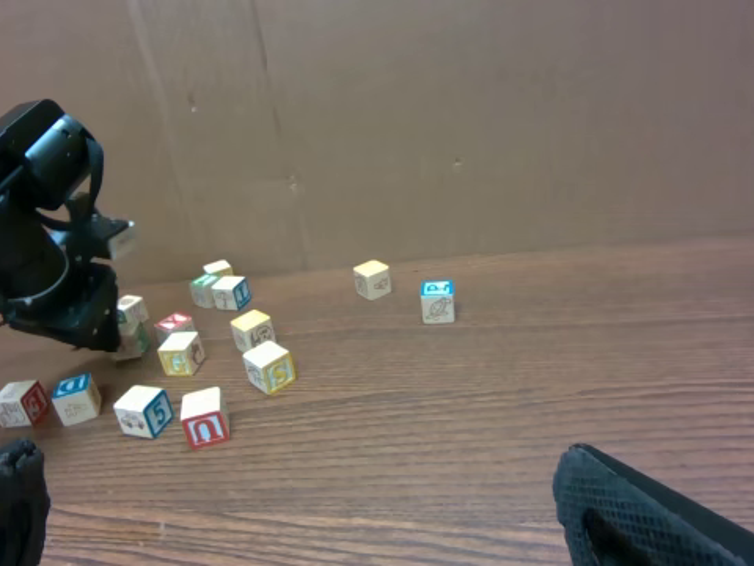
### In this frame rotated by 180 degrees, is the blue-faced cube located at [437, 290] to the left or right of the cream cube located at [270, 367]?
left

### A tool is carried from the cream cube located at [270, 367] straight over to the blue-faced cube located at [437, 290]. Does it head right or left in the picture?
right

